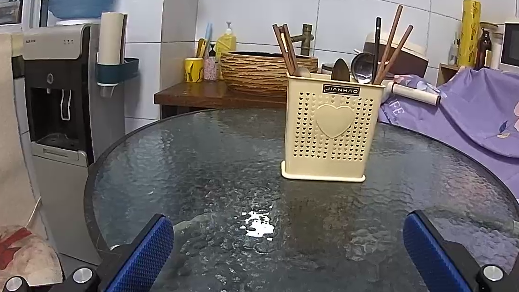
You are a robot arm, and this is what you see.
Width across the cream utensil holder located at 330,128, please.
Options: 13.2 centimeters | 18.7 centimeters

13.2 centimeters

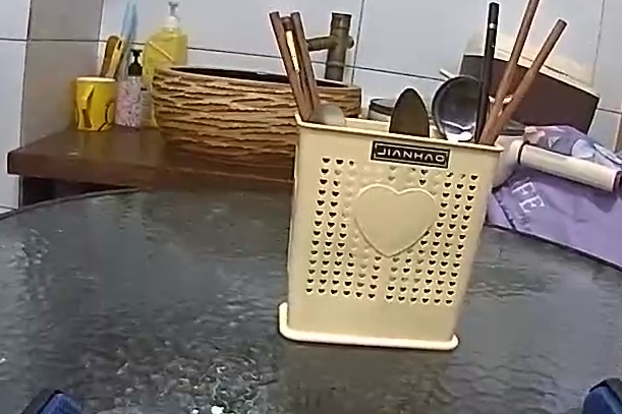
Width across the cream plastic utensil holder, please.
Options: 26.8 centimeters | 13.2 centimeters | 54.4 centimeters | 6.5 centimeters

13.2 centimeters

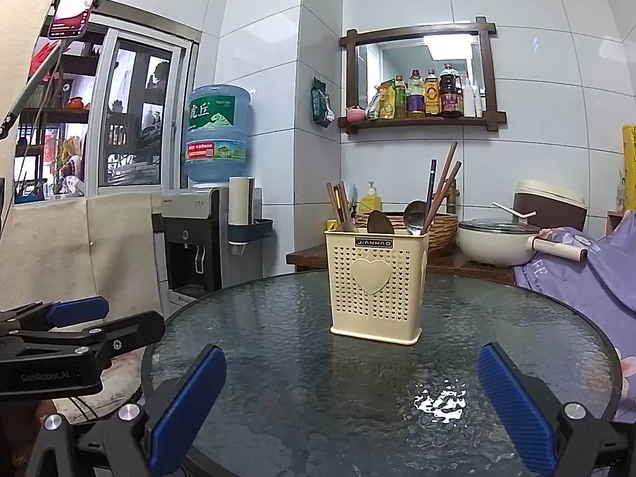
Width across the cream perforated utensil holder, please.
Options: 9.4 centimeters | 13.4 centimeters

13.4 centimeters

